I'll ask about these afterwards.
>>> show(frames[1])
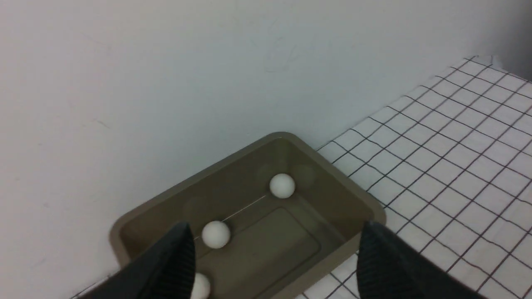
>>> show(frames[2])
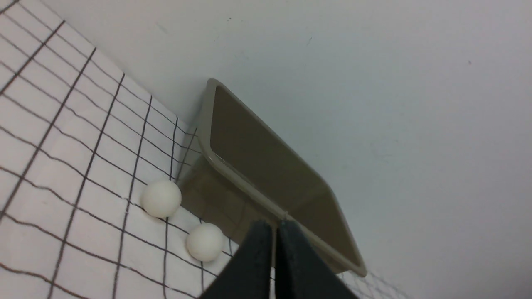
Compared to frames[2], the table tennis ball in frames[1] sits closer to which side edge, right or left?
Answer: right
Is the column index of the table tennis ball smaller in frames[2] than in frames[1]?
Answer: yes
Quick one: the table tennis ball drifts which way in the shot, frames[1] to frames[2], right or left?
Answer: left
